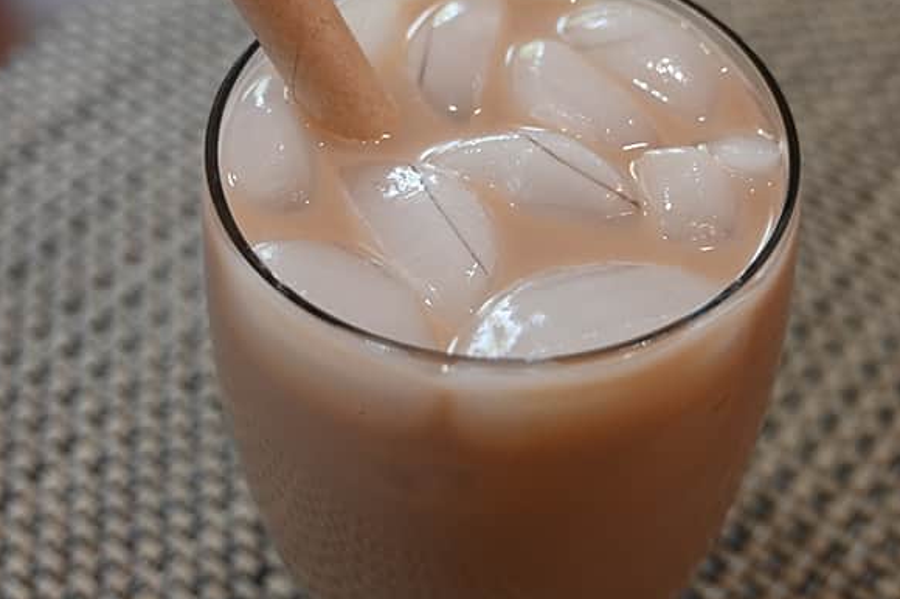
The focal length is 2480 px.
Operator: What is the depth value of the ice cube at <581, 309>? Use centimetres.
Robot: 33.4 centimetres
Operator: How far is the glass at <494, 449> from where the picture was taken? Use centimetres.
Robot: 33.1 centimetres
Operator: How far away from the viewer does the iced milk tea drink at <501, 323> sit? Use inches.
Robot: 13.2 inches
